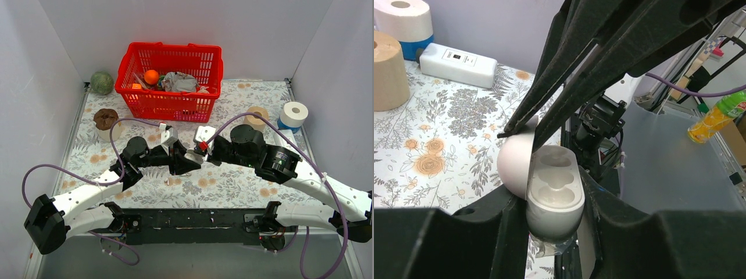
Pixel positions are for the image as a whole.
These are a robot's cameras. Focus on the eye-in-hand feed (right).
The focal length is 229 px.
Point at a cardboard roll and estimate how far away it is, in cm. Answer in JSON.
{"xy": [385, 69], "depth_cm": 38.2}
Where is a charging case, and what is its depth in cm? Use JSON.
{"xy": [554, 195], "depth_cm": 9.1}
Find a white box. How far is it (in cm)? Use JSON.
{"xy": [458, 61], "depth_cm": 52.9}
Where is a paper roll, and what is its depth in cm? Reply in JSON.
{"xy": [400, 20], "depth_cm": 47.6}
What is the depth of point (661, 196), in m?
0.52
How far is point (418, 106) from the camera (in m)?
0.47
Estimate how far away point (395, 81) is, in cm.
41.2
